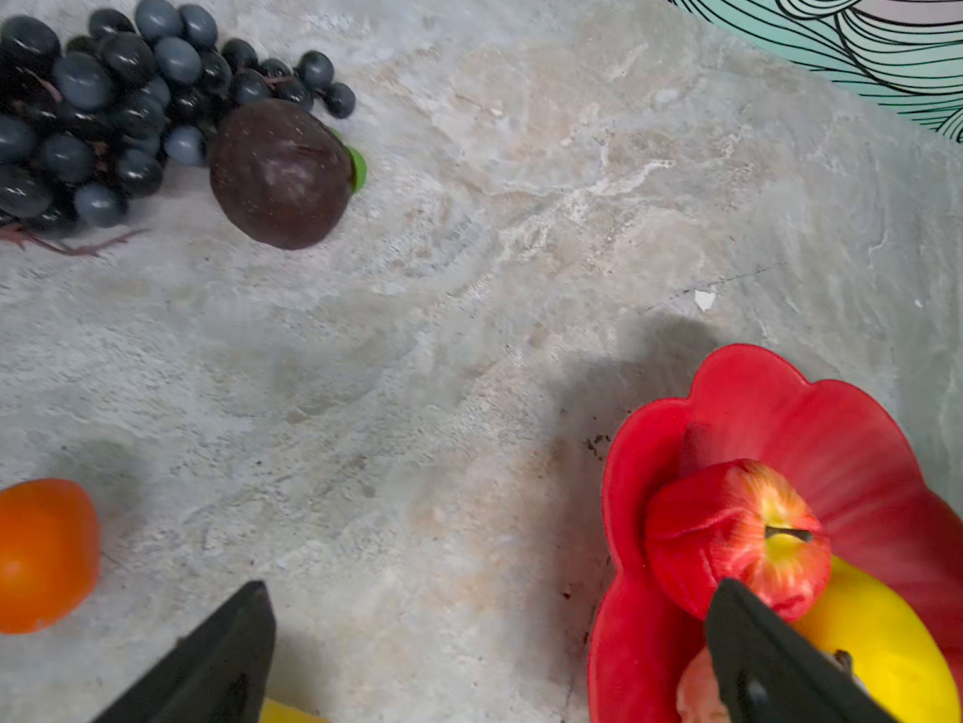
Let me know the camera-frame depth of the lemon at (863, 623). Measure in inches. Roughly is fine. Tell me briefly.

The depth is 8 inches.

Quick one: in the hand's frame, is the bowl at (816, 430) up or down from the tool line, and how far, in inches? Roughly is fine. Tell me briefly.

It's 4 inches down in the gripper's frame.

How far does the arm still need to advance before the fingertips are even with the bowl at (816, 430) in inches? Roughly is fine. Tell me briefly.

6 inches or so.

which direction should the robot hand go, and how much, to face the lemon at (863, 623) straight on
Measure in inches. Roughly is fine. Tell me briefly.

Adjust 7 inches to the right and 5 inches down.

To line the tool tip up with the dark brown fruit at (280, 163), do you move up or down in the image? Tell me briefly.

Direction: up.

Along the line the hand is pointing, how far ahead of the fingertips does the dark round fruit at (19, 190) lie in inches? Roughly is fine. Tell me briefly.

5 inches or so.

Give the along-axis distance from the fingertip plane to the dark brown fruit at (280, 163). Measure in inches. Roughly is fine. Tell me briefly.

The dark brown fruit at (280, 163): 6 inches.

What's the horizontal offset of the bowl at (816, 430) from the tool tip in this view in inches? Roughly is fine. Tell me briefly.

From here, 8 inches to the right.

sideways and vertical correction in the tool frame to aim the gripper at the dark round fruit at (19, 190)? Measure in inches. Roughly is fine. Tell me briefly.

Shift 7 inches to the left and 2 inches up.

